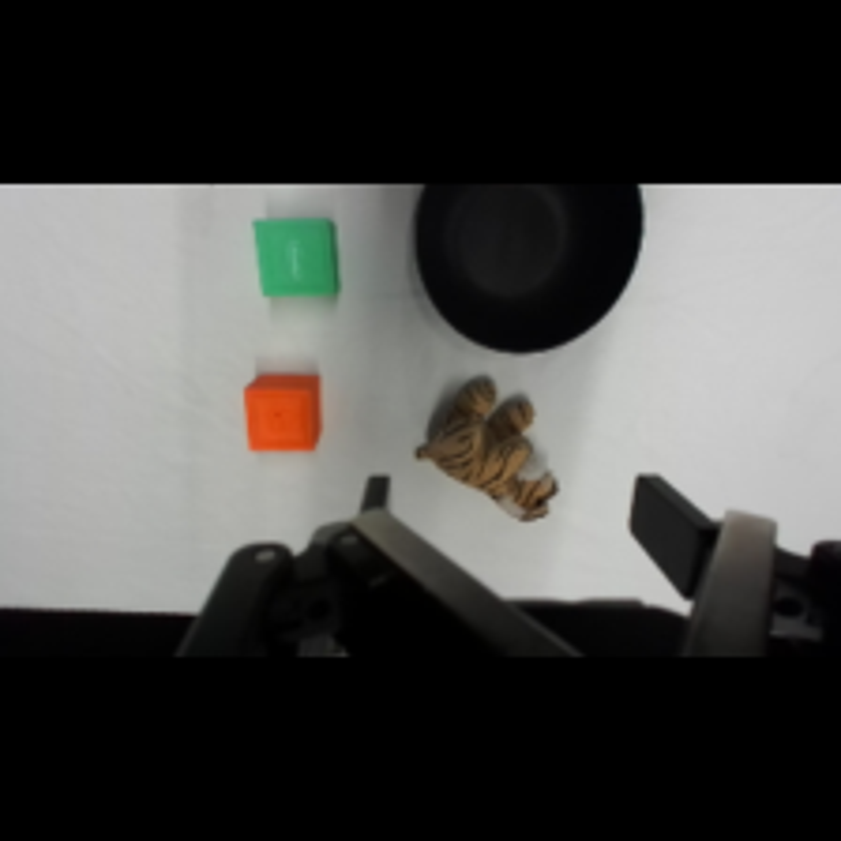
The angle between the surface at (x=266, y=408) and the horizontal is 3°.
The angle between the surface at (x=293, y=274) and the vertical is 84°.
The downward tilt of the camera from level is 72°.
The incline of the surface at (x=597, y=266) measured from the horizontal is 63°.
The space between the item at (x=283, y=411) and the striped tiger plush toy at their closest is 9 cm.
